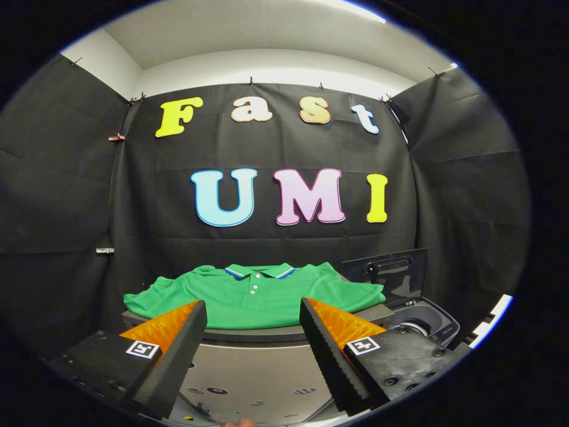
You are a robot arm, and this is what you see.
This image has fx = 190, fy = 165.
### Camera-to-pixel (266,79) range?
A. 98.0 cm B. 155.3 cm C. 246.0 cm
A

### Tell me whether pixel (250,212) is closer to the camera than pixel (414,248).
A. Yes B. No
A

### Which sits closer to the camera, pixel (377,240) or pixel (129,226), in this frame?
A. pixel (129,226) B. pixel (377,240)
A

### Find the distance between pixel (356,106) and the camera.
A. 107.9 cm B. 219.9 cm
A

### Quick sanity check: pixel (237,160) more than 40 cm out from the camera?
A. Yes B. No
A

